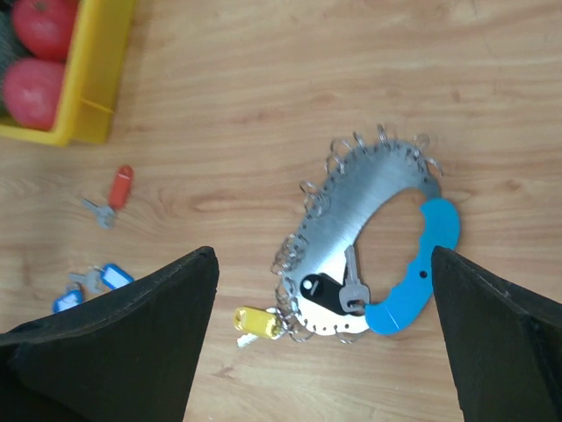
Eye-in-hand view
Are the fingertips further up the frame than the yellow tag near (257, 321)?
yes
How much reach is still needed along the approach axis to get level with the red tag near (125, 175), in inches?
~7.9 in
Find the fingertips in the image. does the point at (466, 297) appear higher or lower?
lower
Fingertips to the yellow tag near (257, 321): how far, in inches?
~8.3 in
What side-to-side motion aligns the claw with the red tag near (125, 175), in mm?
208 mm to the left
